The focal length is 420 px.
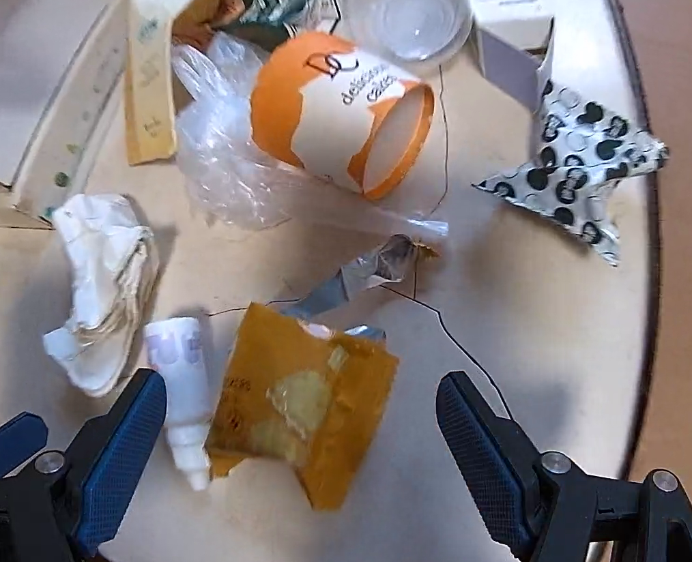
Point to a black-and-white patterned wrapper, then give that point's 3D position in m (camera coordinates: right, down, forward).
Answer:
(575, 172), at (0.084, -0.038, 0.134)

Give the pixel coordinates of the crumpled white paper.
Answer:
(108,281)

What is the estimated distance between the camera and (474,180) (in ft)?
0.508

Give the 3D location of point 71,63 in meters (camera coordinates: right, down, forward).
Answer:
(-0.185, -0.151, 0.220)

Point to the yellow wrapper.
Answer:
(302,404)

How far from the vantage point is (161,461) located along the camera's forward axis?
158 millimetres

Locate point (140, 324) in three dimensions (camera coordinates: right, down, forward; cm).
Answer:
(-9.3, 2.1, 17.8)

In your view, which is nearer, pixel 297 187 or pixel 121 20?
pixel 297 187

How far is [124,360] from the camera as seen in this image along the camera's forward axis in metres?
0.171

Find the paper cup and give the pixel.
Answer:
[343,114]

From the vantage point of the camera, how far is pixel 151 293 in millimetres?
181

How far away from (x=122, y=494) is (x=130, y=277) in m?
0.129

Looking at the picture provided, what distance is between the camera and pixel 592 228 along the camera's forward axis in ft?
0.420

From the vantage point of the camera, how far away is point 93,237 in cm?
19.1

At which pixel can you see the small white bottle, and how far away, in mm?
(186, 390), 155 mm

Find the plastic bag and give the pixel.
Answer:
(227,144)

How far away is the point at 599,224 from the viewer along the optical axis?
0.419ft

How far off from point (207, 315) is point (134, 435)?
0.288ft

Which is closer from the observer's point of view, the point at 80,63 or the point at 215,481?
the point at 215,481

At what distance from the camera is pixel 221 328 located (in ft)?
0.550

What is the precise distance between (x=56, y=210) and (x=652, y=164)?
0.312 m

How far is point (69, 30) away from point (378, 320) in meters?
0.289

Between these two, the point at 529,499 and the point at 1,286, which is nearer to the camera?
the point at 529,499
